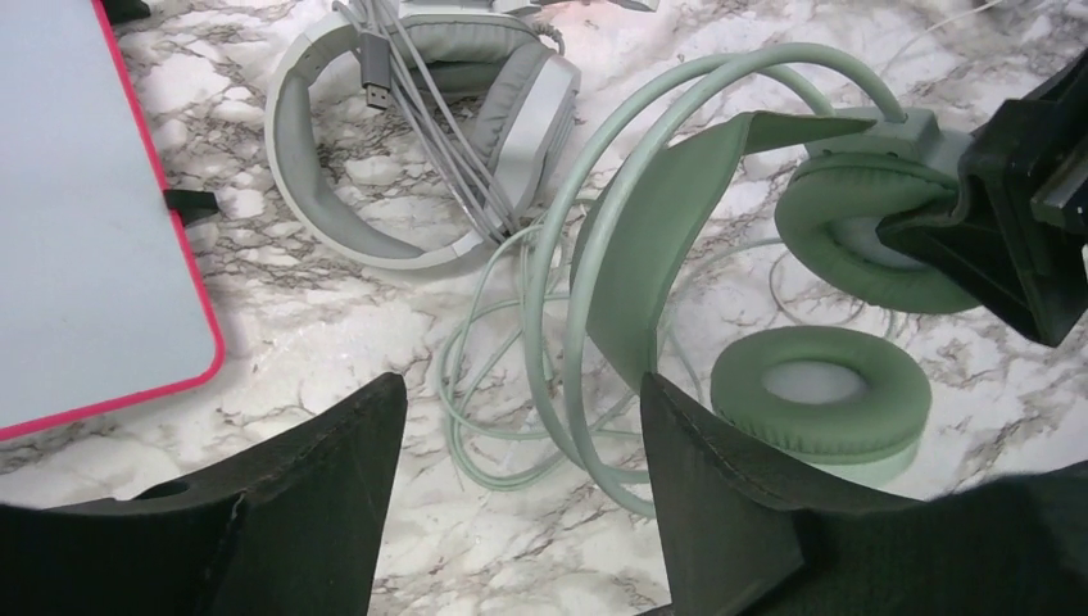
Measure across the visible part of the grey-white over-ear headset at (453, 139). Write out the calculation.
Actual size ≈ 18.8 cm
Endpoints: (266, 125), (560, 148)
Apparent size = sqrt((560 - 266)^2 + (148 - 125)^2) = 295 px
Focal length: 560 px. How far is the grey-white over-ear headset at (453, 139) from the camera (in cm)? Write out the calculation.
Depth = focal length * actual size / apparent size = 560 * 18.8 / 295 = 35.7 cm
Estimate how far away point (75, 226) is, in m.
0.315
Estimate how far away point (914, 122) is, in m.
0.203
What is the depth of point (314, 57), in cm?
35.9
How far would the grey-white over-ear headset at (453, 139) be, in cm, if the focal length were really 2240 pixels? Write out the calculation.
Depth = focal length * actual size / apparent size = 2240 * 18.8 / 295 = 142.8 cm
